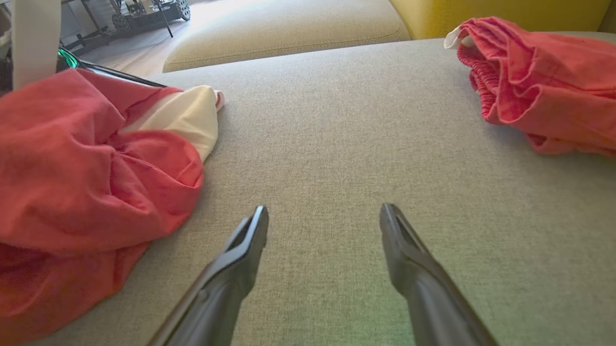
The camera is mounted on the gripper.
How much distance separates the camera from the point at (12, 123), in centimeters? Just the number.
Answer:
13.1
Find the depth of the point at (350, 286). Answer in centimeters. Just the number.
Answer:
13.2
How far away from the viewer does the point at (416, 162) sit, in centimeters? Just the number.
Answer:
18.1
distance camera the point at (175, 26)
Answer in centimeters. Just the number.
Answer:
262.0
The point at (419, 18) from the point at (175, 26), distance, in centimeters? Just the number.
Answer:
271.9
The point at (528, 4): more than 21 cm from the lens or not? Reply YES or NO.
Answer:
YES
